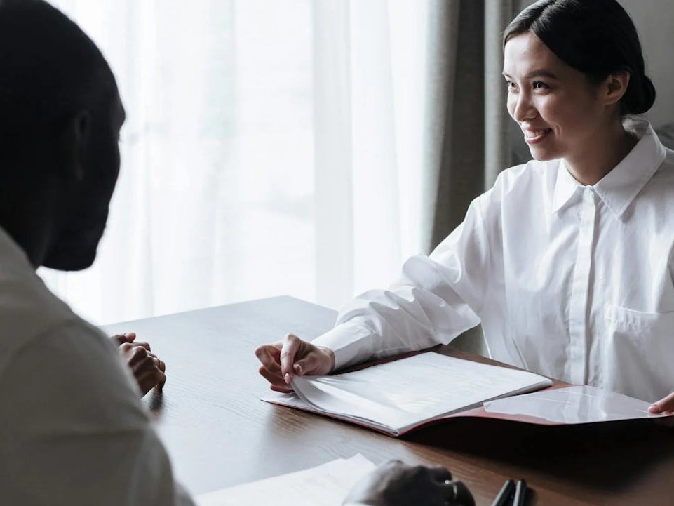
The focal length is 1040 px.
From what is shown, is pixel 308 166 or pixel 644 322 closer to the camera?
pixel 644 322

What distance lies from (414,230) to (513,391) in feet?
5.00

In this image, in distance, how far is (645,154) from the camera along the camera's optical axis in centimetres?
165

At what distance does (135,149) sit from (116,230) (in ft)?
0.60

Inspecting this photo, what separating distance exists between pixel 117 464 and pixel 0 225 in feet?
0.68

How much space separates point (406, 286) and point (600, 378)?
1.12 feet

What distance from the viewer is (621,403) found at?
4.06ft

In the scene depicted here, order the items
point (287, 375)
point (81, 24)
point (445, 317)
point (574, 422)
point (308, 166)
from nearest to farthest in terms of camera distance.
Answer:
point (574, 422) → point (287, 375) → point (445, 317) → point (81, 24) → point (308, 166)

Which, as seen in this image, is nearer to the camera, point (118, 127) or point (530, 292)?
point (118, 127)

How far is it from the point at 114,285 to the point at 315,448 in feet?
4.03

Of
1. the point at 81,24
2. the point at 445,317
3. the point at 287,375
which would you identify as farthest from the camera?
the point at 81,24

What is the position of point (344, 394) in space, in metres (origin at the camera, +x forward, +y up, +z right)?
(1.32, -0.18, 0.01)

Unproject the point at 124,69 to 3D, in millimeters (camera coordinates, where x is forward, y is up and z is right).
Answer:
(2226, 393, -454)

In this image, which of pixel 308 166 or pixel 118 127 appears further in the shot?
pixel 308 166

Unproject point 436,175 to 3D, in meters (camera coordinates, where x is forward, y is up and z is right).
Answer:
(2.66, 0.20, 0.26)

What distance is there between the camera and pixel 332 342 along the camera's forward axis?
1453mm

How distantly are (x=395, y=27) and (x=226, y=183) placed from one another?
0.67 metres

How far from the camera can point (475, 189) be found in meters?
2.77

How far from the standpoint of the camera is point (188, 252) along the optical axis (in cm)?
241

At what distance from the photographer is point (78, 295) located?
2268 millimetres

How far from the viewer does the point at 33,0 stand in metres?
0.78

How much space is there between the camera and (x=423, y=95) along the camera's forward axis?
2674mm

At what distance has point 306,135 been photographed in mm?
2584
